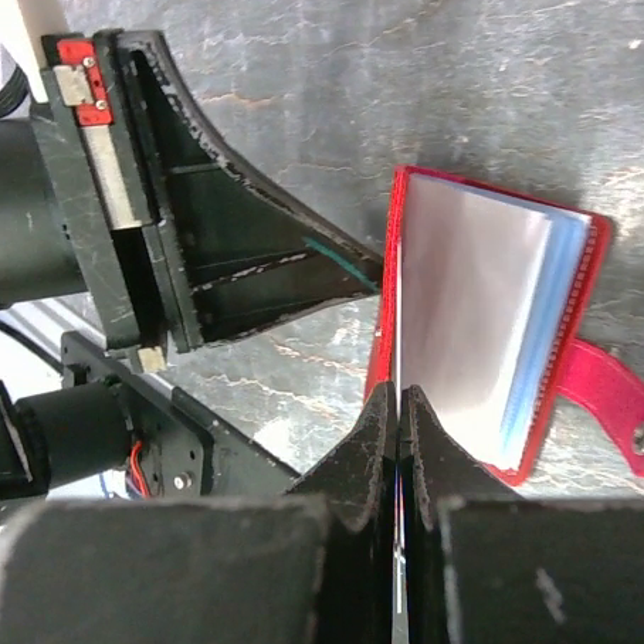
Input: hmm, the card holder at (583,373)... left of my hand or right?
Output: Right.
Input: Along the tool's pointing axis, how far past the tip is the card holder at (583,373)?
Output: 0.026m.
